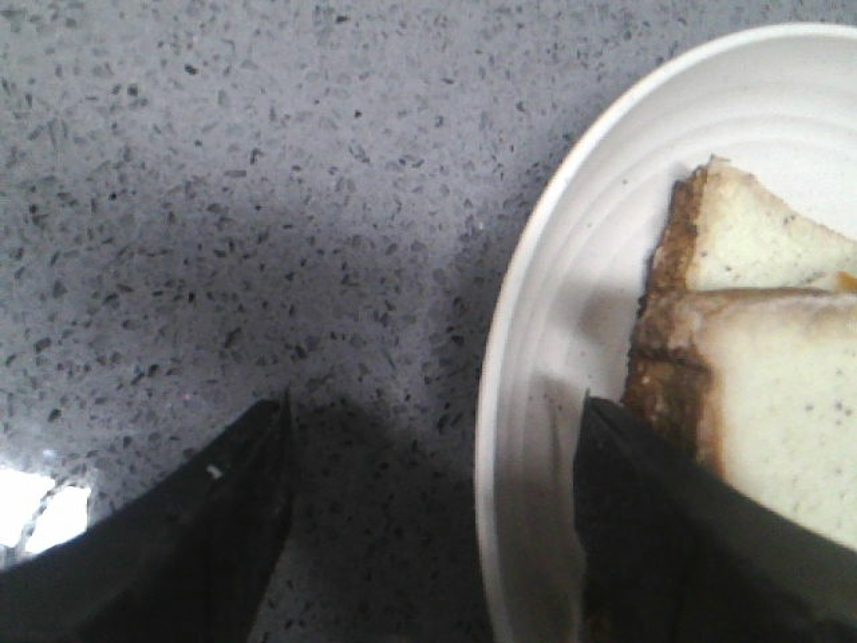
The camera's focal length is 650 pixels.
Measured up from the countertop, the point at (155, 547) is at 5.0cm.
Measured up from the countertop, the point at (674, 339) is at 4.2cm.
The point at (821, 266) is 2.2cm above the countertop.
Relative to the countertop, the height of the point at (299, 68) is 0.0cm.
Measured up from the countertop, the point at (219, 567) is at 3.8cm.
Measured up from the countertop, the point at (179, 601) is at 4.7cm.
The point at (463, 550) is 0.0cm above the countertop.
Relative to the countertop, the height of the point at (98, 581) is 5.5cm.
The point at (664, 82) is 2.7cm above the countertop.
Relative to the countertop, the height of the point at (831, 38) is 2.6cm.
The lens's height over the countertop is 13.0cm.
